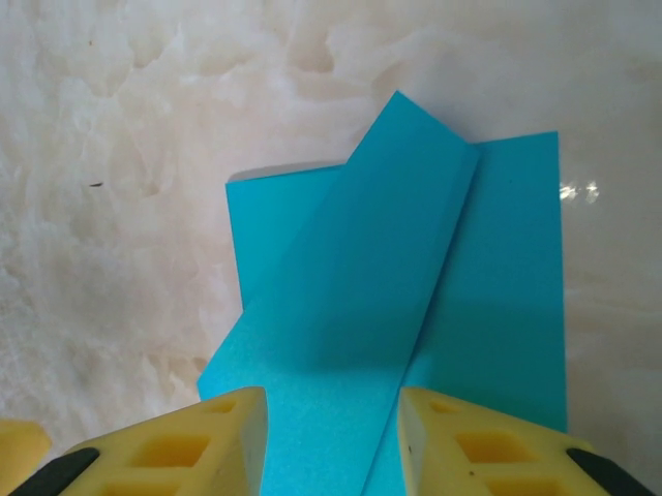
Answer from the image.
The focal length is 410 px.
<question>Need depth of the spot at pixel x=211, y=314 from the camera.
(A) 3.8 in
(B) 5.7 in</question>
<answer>(B)</answer>
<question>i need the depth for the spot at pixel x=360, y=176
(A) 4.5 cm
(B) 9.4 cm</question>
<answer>(B)</answer>
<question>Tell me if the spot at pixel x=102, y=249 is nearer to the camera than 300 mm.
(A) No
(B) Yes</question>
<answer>(B)</answer>
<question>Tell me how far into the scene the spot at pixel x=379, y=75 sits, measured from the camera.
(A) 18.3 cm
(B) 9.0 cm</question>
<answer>(B)</answer>
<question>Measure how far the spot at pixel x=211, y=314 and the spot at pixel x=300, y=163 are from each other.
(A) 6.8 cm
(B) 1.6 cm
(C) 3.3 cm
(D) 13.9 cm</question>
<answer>(A)</answer>
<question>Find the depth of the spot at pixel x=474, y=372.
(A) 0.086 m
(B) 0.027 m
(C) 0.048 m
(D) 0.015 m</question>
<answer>(A)</answer>
